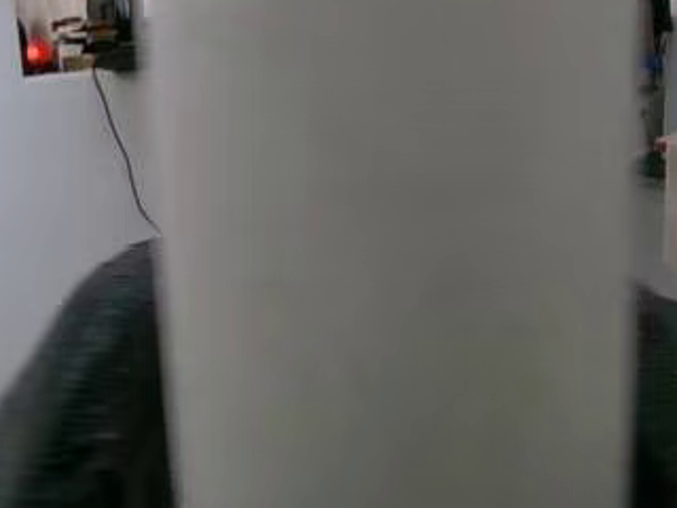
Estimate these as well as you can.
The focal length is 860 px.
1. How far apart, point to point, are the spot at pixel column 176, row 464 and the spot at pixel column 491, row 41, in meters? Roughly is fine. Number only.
0.04
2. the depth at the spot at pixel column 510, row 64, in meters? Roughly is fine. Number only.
0.07
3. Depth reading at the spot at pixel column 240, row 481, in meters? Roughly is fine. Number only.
0.07
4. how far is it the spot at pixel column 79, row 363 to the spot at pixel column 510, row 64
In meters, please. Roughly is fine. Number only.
0.04
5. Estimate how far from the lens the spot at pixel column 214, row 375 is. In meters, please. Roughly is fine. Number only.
0.06
